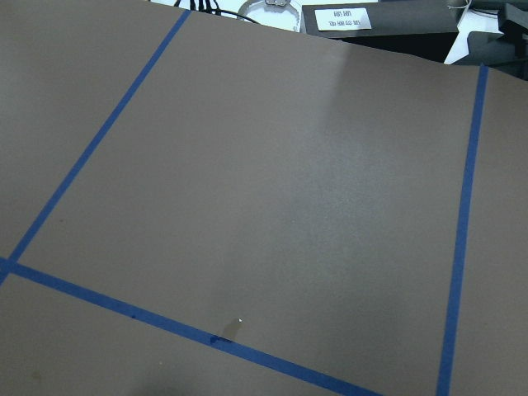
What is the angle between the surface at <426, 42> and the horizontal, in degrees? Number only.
73
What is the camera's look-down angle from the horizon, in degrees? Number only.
62
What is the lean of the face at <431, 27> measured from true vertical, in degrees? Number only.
88
